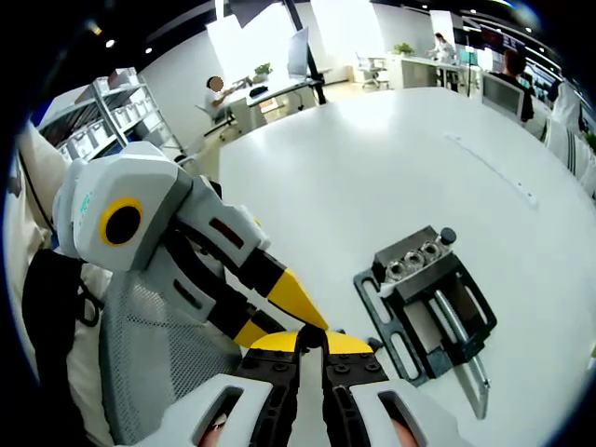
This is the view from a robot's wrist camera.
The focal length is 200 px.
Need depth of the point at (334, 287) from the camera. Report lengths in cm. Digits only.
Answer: 23.4
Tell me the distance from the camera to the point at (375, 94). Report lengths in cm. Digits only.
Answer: 63.3
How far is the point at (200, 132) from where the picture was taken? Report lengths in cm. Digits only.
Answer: 330.6
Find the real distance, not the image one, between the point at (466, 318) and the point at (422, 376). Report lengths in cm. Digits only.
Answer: 7.5
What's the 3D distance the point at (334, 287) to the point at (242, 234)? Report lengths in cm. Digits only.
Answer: 15.5
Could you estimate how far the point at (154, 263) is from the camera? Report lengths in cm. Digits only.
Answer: 10.6
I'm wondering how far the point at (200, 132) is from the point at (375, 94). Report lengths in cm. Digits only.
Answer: 403.2
